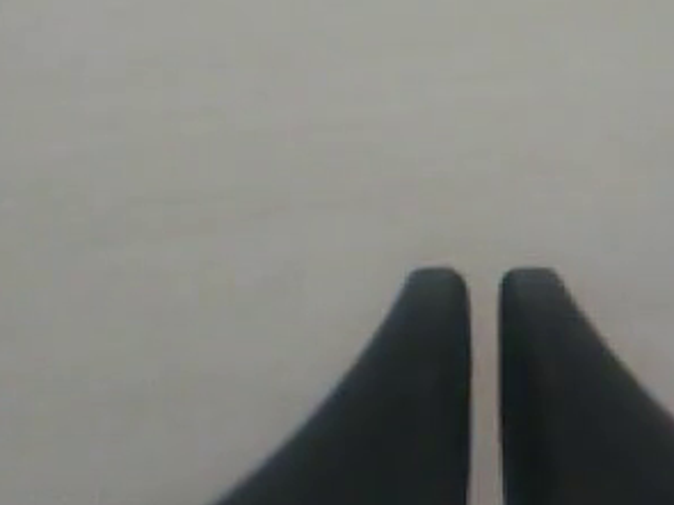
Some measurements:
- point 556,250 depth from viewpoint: 14.8in
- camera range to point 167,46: 19.8in
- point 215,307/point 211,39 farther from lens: Point 211,39
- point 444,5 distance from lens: 19.5in
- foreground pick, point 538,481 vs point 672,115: Point 538,481
